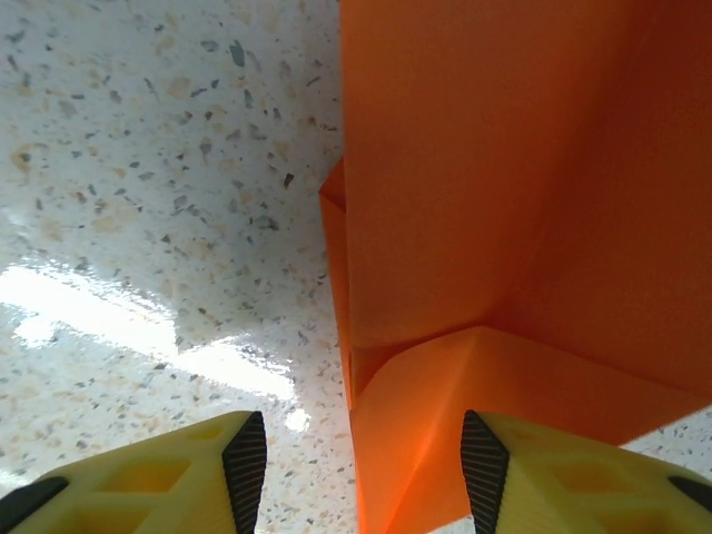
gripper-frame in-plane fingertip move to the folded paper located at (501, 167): 34 mm right, then 48 mm up.
